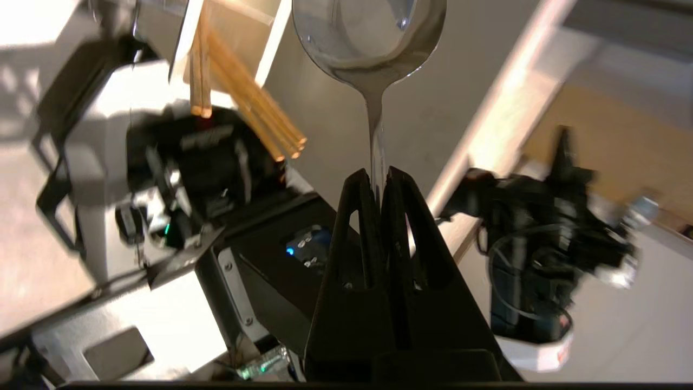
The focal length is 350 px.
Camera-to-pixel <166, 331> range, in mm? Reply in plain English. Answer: Roughly 414 millimeters.
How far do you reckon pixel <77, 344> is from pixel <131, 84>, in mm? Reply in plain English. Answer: About 404 millimeters.
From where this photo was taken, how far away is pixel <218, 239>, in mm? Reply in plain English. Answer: About 458 millimeters.
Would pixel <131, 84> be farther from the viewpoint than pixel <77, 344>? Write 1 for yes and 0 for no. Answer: 1
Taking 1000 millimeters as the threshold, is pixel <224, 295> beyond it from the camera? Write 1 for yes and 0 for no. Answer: 0
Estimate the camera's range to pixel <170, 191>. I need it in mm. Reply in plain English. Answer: About 728 millimeters from the camera.
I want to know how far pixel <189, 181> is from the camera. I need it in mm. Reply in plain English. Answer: Depth: 733 millimeters.
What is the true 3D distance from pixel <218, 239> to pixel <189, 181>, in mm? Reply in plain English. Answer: Somewhere around 332 millimeters.
